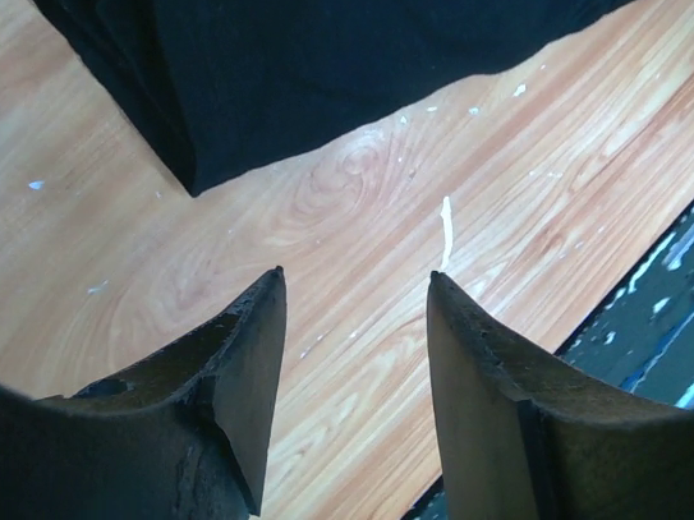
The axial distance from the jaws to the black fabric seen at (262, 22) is 0.08 metres.
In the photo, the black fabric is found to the left of the gripper.
